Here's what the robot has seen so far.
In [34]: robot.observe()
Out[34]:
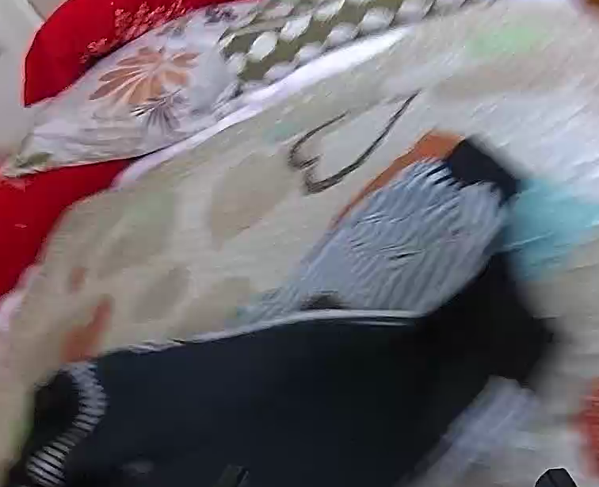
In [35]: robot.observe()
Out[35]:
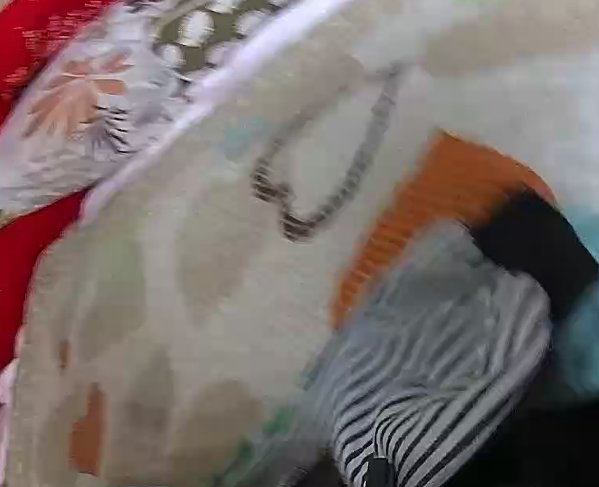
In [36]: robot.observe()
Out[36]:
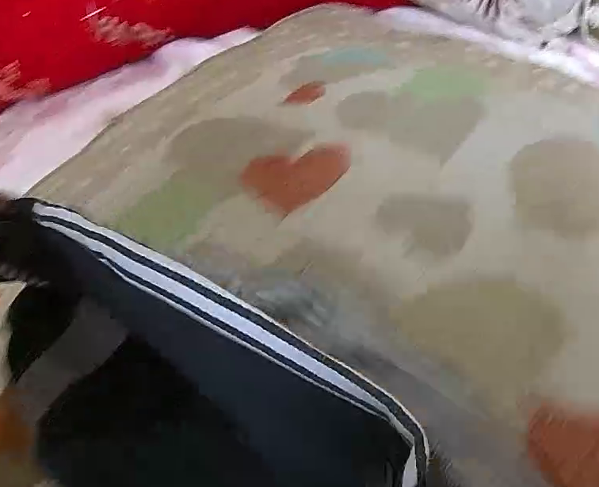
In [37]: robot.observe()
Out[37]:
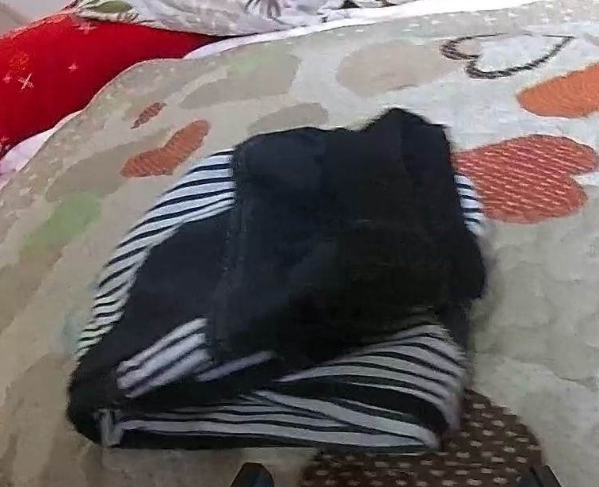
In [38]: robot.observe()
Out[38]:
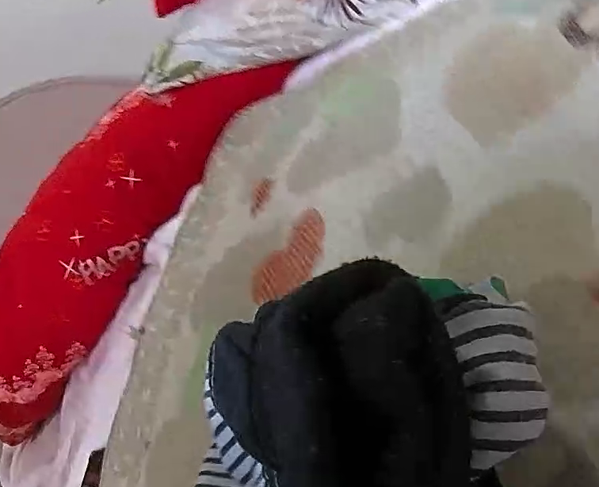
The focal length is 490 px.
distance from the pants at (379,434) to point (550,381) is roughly 4.3 in
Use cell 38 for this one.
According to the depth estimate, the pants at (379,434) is 3.4 in from the camera.
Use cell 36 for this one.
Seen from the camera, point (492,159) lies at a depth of 13.9 in.
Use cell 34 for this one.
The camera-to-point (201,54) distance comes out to 31.0 in.
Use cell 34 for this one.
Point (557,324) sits 7.3 in from the camera.
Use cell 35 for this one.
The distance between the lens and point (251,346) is 10.7 in.
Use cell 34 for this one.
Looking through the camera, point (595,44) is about 13.0 in away.
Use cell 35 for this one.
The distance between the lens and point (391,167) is 9.9 in.
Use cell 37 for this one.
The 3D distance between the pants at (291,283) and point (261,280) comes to 0.5 in.
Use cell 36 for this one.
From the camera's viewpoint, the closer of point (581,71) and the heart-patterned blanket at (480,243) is the heart-patterned blanket at (480,243).
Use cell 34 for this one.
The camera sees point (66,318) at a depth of 21.7 in.
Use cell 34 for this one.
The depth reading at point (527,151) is 10.2 in.
